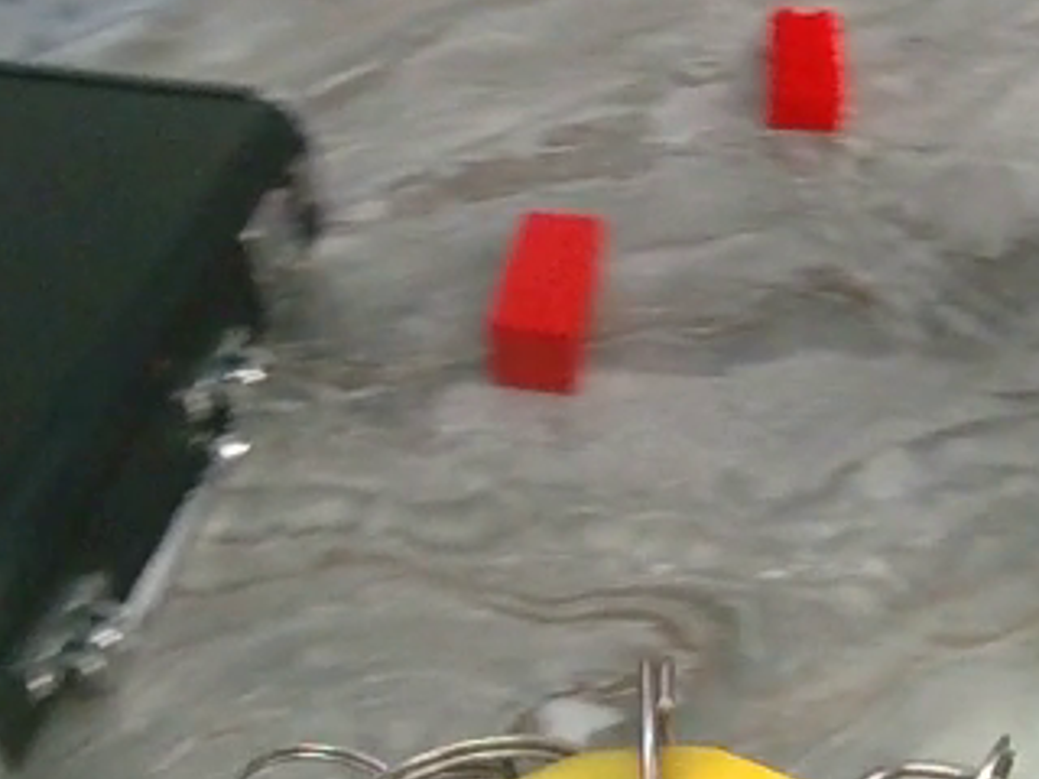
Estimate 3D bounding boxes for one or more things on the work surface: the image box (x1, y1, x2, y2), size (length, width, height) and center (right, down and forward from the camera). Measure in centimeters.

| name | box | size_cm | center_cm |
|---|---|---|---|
| red block | [487, 211, 604, 393] | [5.7, 3.2, 3.1] | [1.1, -2.9, 44.1] |

